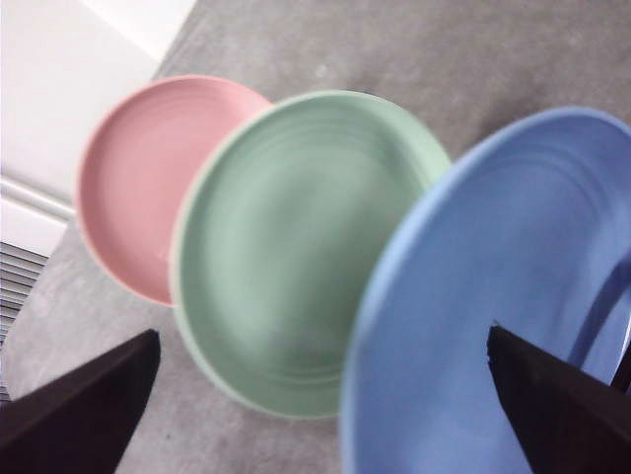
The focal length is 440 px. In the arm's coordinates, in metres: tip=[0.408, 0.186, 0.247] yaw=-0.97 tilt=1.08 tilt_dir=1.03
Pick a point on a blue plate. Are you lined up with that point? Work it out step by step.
Blue plate: pixel (493, 268)
Going straight down, the gripper lands at: (379, 365)
Gap right in the image ~ 0.030 m
Gap up in the image ~ 0.045 m
Image right, in the arm's axes = (cos(yaw), sin(yaw)) = (cos(-0.97), sin(-0.97)) = (0.565, -0.825)
Image up, in the arm's axes = (-sin(yaw), cos(yaw)) = (0.825, 0.565)
Move = gap right * image right + gap up * image up = 0.030 * (0.565, -0.825) + 0.045 * (0.825, 0.565) = (0.054, 0.001) m
New position = tip + move = (0.408, 0.186) + (0.054, 0.001) = (0.462, 0.187) m
Length of the move = sqrt(0.054**2 + 0.001**2) = 0.054 m
Lined up (within 0.02 m)? 0.054 >= 0.02, so no
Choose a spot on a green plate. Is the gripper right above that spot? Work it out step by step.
Green plate: pixel (287, 248)
Going straight down, the gripper lands at: (379, 365)
Gap right in the image ~ -0.090 m
Gap up in the image ~ 0.099 m
Image right, in the arm's axes = (cos(yaw), sin(yaw)) = (cos(-0.97), sin(-0.97)) = (0.565, -0.825)
Image up, in the arm's axes = (-sin(yaw), cos(yaw)) = (0.825, 0.565)
Move = gap right * image right + gap up * image up = -0.090 * (0.565, -0.825) + 0.099 * (0.825, 0.565) = (0.031, 0.130) m
New position = tip + move = (0.408, 0.186) + (0.031, 0.130) = (0.439, 0.316) m
Length of the move = sqrt(0.031**2 + 0.130**2) = 0.134 m
Lined up (within 0.02 m)? 0.134 >= 0.02, so no
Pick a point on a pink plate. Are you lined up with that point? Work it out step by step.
Pink plate: pixel (139, 178)
Going straight down, the gripper lands at: (379, 365)
Gap right in the image ~ -0.237 m
Gap up in the image ~ 0.205 m
Image right, in the arm's axes = (cos(yaw), sin(yaw)) = (cos(-0.97), sin(-0.97)) = (0.565, -0.825)
Image up, in the arm's axes = (-sin(yaw), cos(yaw)) = (0.825, 0.565)
Move = gap right * image right + gap up * image up = -0.237 * (0.565, -0.825) + 0.205 * (0.825, 0.565) = (0.035, 0.311) m
New position = tip + move = (0.408, 0.186) + (0.035, 0.311) = (0.443, 0.497) m
Length of the move = sqrt(0.035**2 + 0.311**2) = 0.313 m
Lined up (within 0.02 m)? 0.313 >= 0.02, so no
